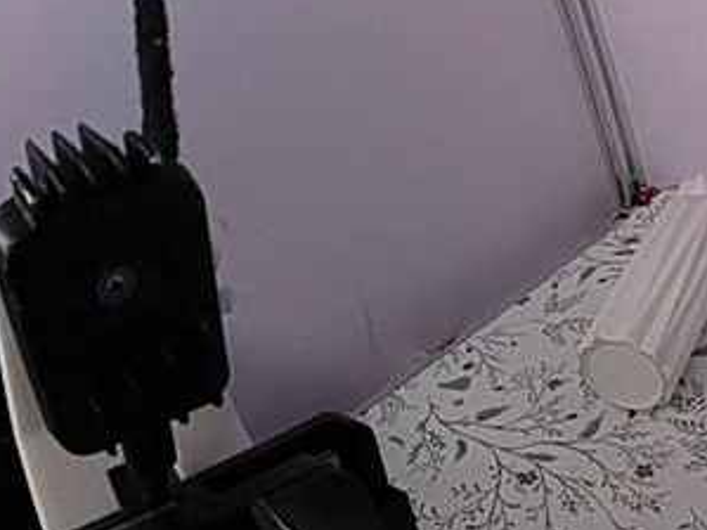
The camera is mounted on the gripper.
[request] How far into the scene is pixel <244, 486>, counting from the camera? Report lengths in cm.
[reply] 16.4cm
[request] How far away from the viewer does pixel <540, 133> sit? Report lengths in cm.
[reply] 85.4cm
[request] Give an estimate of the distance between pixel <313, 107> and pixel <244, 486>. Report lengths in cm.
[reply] 59.6cm
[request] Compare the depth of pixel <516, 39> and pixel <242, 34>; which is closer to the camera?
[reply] pixel <242, 34>
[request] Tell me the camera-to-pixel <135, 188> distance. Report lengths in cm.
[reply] 12.2cm
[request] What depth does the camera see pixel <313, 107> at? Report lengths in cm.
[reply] 72.9cm
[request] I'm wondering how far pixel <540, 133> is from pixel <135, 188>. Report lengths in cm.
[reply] 78.1cm
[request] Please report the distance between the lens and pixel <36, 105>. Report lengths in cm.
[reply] 61.6cm
